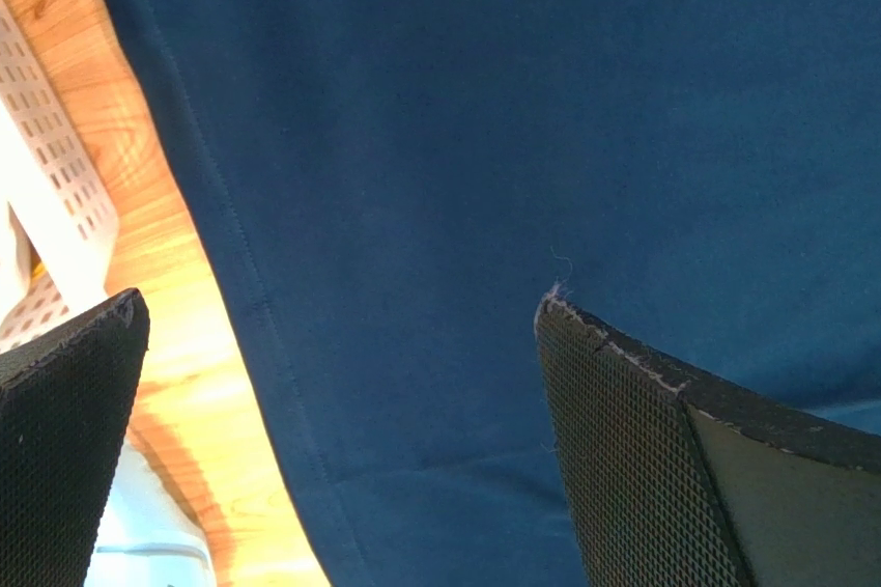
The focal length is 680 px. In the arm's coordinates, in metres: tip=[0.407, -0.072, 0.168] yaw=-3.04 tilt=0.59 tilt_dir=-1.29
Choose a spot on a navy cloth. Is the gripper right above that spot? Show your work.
Navy cloth: pixel (588, 64)
Where the gripper would land: (382, 162)
Error right in the image ~ 0.083 m
Error up in the image ~ 0.045 m
Image right, in the arm's axes = (cos(yaw), sin(yaw)) = (cos(-3.04), sin(-3.04)) = (-0.995, -0.101)
Image up, in the arm's axes = (-sin(yaw), cos(yaw)) = (0.101, -0.995)
Move = error right * image right + error up * image up = 0.083 * (-0.995, -0.101) + 0.045 * (0.101, -0.995) = (-0.078, -0.053) m
New position = tip + move = (0.407, -0.072) + (-0.078, -0.053) = (0.329, -0.125) m
Distance to move = sqrt((-0.078)**2 + (-0.053)**2) = 0.094 m
Lined up (within 0.02 m)? 0.094 >= 0.02, so no
